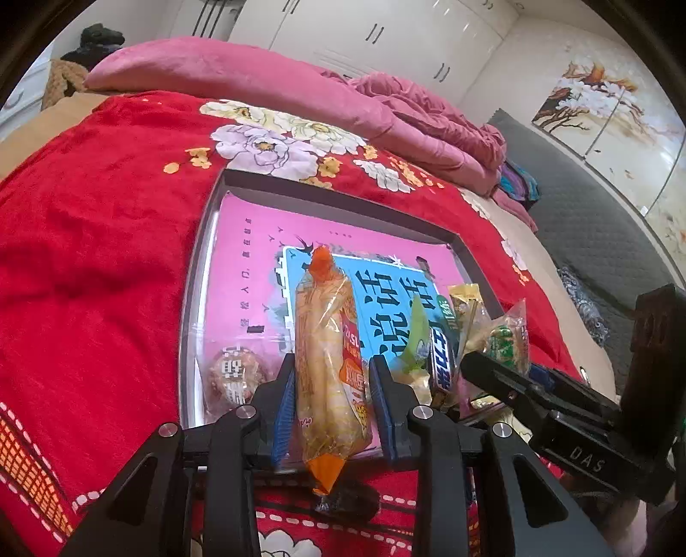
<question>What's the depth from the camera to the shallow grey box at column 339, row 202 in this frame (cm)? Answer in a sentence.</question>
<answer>From where the picture was taken, the shallow grey box at column 339, row 202 is about 26.2 centimetres away.</answer>
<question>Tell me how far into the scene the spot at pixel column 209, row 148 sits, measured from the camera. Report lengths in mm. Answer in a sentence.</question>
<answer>The spot at pixel column 209, row 148 lies at roughly 247 millimetres from the camera.</answer>
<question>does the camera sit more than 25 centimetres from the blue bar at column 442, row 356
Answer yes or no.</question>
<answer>no</answer>
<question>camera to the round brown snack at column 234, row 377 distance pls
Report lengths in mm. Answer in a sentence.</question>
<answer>Looking through the camera, the round brown snack at column 234, row 377 is about 109 millimetres away.</answer>
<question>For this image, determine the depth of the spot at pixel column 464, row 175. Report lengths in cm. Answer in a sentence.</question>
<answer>The spot at pixel column 464, row 175 sits 76.3 centimetres from the camera.</answer>
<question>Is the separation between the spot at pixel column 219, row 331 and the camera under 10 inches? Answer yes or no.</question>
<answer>yes</answer>
